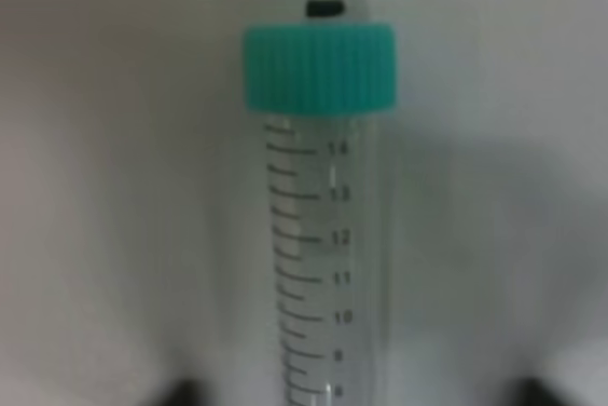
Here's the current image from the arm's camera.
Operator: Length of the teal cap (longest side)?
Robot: 2.1 cm
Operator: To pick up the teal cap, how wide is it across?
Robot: 1.1 cm
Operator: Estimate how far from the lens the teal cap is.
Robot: 8.7 cm
